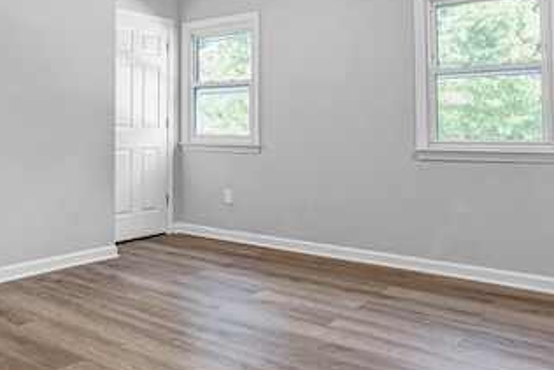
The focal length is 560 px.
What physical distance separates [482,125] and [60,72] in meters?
3.18

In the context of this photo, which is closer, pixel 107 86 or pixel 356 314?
pixel 356 314

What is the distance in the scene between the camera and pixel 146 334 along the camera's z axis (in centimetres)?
294

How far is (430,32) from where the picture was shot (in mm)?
4431

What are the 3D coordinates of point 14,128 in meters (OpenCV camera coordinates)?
(-1.90, -0.40, 3.81)

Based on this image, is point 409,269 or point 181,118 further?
point 181,118

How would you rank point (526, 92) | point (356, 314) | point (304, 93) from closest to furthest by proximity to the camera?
point (356, 314)
point (526, 92)
point (304, 93)

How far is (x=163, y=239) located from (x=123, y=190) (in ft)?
2.19

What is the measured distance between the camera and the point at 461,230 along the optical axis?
441 centimetres

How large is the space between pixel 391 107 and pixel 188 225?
2.44m

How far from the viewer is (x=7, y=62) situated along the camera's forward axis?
3.72 m

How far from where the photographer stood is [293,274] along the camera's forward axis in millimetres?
4348

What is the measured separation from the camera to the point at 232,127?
5572mm

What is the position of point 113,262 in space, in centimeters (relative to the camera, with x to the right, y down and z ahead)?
(-135, 63, 448)

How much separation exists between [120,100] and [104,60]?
28.9 inches

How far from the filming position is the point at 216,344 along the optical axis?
9.37 ft

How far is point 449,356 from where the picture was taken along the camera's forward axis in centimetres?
287

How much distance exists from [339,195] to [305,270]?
0.78 meters

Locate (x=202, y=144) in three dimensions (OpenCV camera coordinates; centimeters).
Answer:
(-78, -42, 569)

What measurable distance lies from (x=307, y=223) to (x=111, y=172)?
70.3 inches

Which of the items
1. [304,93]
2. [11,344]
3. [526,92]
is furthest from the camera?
[304,93]

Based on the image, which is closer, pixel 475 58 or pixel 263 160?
pixel 475 58

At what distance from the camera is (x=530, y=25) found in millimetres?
4115
